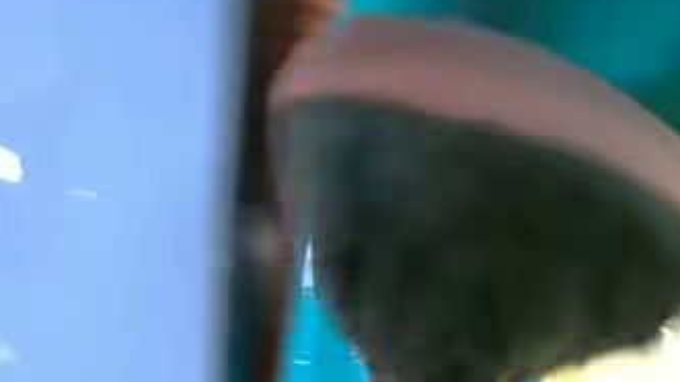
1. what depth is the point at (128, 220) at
17.3 cm
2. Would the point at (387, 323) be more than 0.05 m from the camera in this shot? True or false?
true
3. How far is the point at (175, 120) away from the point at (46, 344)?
9.2 cm
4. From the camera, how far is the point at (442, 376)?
8.1 cm
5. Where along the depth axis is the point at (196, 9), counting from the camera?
14.1 cm
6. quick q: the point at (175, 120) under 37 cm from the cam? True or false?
true
